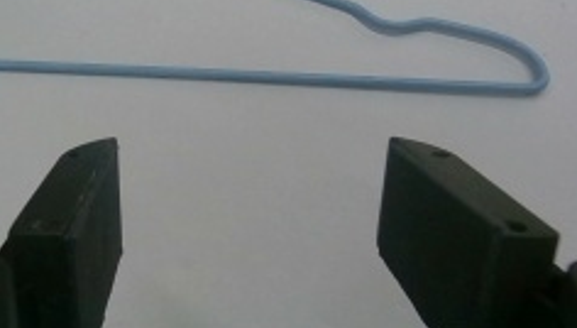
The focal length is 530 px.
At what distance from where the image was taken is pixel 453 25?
25.7 cm

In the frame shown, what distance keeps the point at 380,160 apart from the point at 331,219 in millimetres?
33

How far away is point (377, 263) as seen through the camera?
18.7cm

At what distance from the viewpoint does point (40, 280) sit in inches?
2.65

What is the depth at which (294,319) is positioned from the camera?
173 mm

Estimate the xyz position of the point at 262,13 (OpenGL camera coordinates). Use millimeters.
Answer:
(-13, 73, -257)

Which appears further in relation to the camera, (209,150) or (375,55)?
(375,55)

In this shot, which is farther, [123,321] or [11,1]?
[11,1]

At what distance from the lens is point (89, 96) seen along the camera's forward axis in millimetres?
219

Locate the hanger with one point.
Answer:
(138, 72)

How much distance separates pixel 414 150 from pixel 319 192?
10.1 cm

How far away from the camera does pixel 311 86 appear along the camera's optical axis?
0.232 metres

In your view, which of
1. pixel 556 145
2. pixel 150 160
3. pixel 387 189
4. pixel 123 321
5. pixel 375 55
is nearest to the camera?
pixel 387 189

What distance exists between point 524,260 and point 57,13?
24.1 centimetres

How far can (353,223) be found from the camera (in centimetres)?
19.5

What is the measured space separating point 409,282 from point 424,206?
15 millimetres

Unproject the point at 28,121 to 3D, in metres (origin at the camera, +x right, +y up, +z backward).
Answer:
(-0.110, 0.018, -0.209)

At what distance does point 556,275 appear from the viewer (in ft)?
0.259
